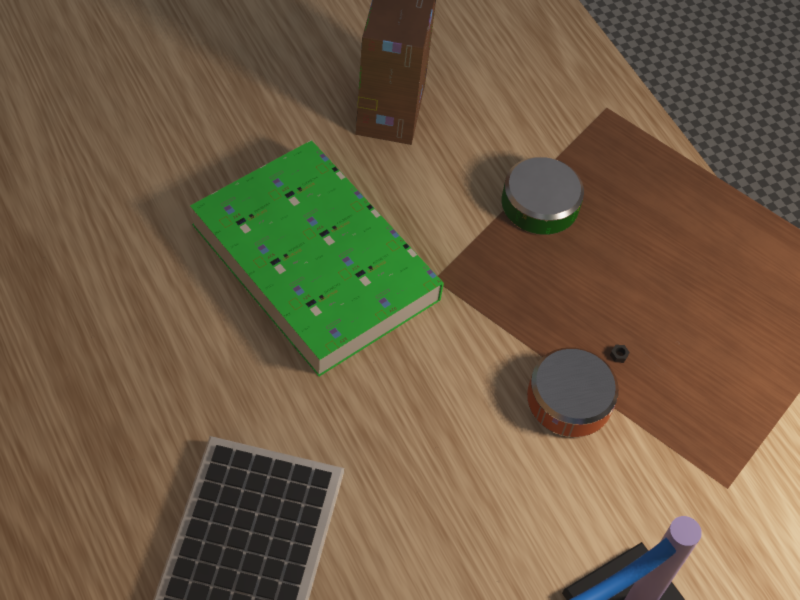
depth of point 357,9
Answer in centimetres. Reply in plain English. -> Looking through the camera, point 357,9 is about 156 centimeters away.
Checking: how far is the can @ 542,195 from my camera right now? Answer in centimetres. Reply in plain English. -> The range from the camera to the can @ 542,195 is 138 centimeters.
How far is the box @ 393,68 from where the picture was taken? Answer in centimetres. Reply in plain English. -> The camera sees the box @ 393,68 at a depth of 135 centimeters.
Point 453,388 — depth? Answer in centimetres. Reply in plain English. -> Point 453,388 is at a depth of 129 centimeters.
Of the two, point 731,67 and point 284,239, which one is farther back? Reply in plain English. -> Out of point 731,67 and point 284,239, the one further from the camera is point 731,67.
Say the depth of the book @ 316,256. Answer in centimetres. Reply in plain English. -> As far as I can tell, the book @ 316,256 is 132 centimeters from the camera.
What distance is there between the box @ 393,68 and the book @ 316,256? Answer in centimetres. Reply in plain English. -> The Euclidean distance from the box @ 393,68 to the book @ 316,256 measures 21 centimeters.
